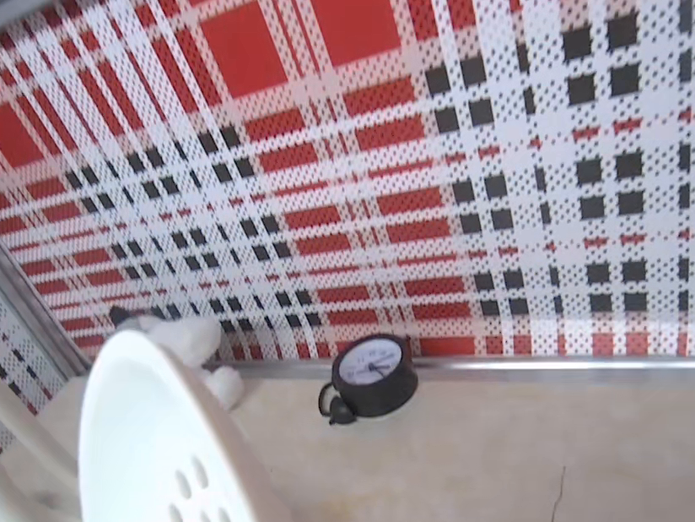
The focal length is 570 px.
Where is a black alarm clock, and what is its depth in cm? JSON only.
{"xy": [371, 376], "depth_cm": 60.5}
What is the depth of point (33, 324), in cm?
90.9
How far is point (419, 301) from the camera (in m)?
0.650
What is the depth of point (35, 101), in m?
0.658
